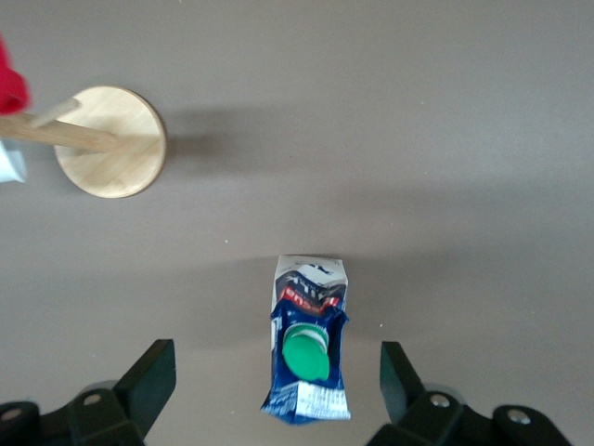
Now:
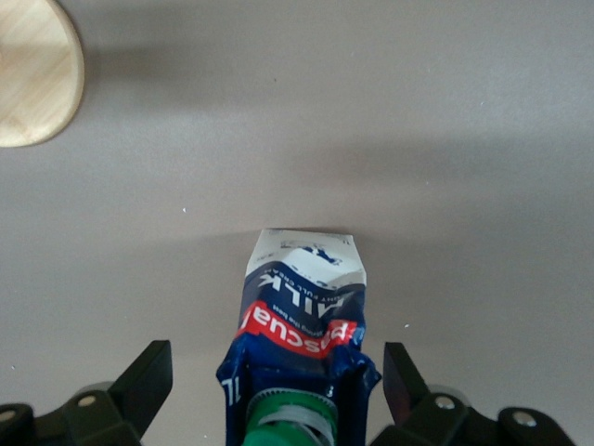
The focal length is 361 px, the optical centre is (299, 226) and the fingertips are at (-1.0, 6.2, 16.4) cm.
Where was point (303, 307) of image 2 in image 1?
[310, 294]
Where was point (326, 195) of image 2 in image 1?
[324, 231]
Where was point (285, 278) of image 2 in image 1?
[300, 279]
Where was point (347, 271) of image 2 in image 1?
[336, 279]
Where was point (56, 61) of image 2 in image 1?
[150, 145]
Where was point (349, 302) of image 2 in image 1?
[336, 292]
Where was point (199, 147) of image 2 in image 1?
[238, 199]
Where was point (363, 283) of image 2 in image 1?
[345, 284]
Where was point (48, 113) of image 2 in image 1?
[141, 177]
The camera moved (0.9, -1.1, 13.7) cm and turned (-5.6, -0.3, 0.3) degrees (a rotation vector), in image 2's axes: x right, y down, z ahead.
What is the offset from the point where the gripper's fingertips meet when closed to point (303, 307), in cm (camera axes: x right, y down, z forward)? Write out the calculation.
Same point in image 1: (310, 294)
Lens distortion: small
Without the rotation = (310, 294) rotated by (5.6, 0.3, -0.3) degrees = (312, 258)
Shift in y = 258 - 307 = -49 px
Pixels from centre = 258 - 226 = 32 px
Depth = (focal length × move down - pixels from centre × move ahead) / shift = (361 × (-1.1) - 32 × 13.7) / (-49) = (-397.1 - 438.4) / (-49) = -835.5 / (-49) = 17.1 cm
Right of the camera = (x - centre x) × depth / focal length = (303 - 299) × 17.1 / 361 = 0.2 cm
Down from the camera = (y - centre y) × depth / focal length = (307 - 226) × 17.1 / 361 = 3.8 cm
Offset = (right, down, depth) - fingertips = (0.2, 3.8, 17.1) - (-1.0, 6.2, 16.4) = (1.2, -2.4, 0.7) cm
Between the fingers? no
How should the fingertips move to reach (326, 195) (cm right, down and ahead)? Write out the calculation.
Same point in image 1: (324, 231)
Lens distortion: small
Without the rotation = (324, 231) rotated by (5.6, 0.3, -0.3) degrees = (326, 196)
Shift in y = 196 - 195 = 1 px, too small to triangulate
Depth ≈ 29.1 cm
Right of the camera = (x - centre x) × depth / focal length = (326 - 299) × 29.1 / 361 = 2.2 cm
Down from the camera = (y - centre y) × depth / focal length = (195 - 226) × 29.1 / 361 = -2.5 cm
Offset = (right, down, depth) - fingertips = (2.2, -2.5, 29.1) - (-1.0, 6.2, 16.4) = (3.2, -8.7, 12.7) cm
Between the fingers? no
